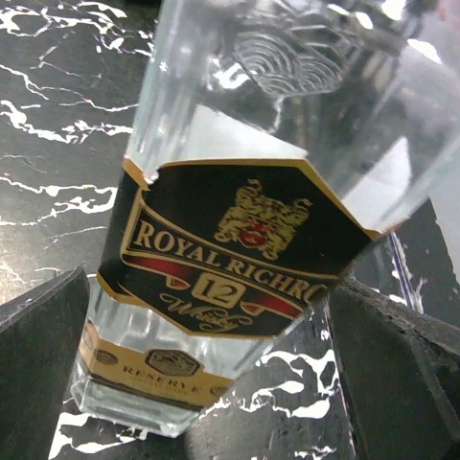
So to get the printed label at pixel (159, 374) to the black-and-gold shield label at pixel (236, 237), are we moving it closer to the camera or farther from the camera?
Closer
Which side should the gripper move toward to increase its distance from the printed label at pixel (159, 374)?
Right
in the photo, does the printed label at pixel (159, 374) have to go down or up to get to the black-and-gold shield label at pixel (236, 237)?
Up
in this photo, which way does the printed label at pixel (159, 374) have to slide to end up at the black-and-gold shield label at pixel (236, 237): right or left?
Right
